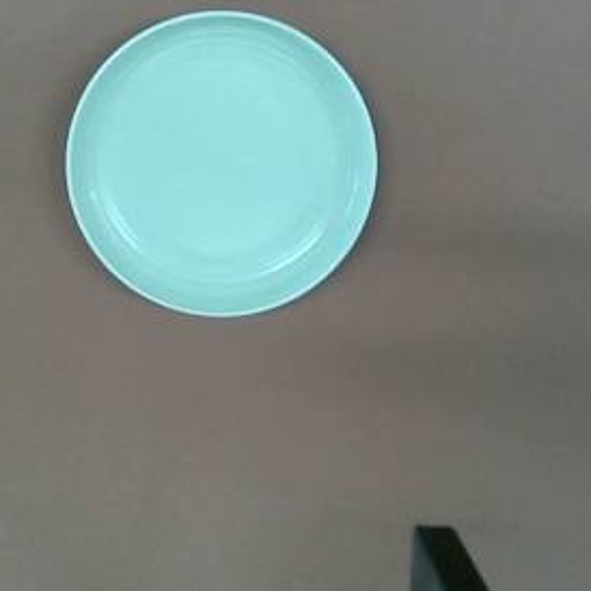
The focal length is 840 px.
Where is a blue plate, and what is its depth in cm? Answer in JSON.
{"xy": [221, 149], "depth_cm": 55.1}
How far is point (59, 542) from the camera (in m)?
0.638
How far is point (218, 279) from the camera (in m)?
0.572
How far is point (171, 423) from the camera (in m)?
0.611
